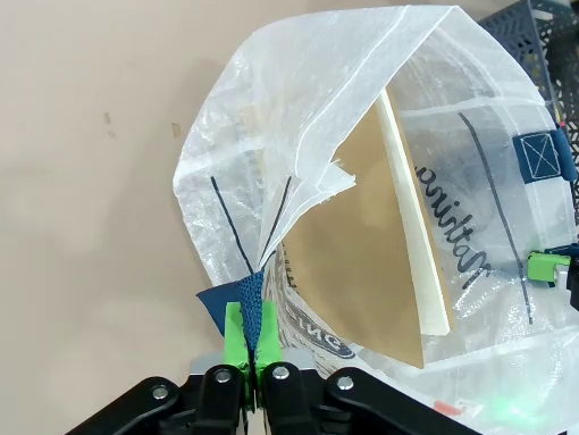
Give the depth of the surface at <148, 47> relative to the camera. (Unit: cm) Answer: 32.7 cm
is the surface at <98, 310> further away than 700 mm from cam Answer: No
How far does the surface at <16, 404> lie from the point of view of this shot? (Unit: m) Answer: 0.281 m
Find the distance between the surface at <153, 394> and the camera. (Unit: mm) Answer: 98 mm
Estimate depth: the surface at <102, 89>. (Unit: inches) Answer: 12.3 in
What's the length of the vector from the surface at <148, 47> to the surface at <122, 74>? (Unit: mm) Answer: 34 mm
